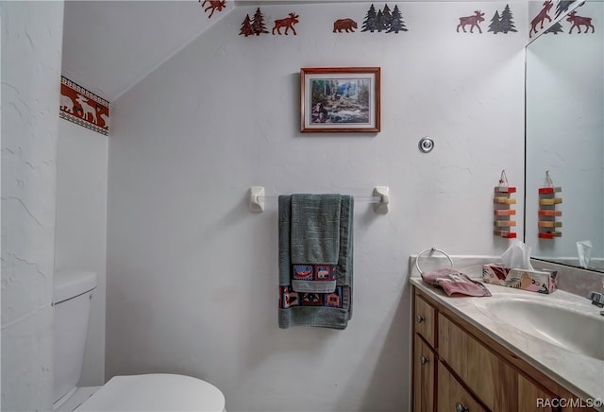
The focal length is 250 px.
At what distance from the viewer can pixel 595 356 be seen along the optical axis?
30.5 inches

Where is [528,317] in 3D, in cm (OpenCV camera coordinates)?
(85, 42, 93)

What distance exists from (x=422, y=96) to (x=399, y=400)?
155cm

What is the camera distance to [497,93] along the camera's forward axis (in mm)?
1261

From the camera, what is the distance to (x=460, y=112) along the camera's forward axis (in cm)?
126

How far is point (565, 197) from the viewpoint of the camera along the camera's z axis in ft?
3.55

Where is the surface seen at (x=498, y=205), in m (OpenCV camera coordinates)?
(0.99, 0.00, 1.25)

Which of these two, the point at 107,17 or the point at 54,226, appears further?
the point at 107,17

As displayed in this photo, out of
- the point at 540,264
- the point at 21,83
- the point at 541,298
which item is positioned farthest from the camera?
the point at 540,264

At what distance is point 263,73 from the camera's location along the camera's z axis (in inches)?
50.8

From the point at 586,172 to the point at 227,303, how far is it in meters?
1.70

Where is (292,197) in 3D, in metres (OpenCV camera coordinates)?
(-0.05, -0.04, 1.21)

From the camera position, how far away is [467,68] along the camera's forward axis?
1264 mm

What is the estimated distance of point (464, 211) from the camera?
1.26 metres

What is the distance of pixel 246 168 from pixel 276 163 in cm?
16

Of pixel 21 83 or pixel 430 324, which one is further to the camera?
pixel 430 324

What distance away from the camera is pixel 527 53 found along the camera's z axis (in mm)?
1246

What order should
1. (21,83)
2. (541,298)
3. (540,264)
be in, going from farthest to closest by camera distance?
(540,264)
(541,298)
(21,83)

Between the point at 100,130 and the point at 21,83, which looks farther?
the point at 100,130

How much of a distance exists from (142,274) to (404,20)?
6.26ft

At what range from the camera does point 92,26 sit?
1.03 metres

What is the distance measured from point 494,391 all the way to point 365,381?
71 centimetres

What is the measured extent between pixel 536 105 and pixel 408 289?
3.62 feet
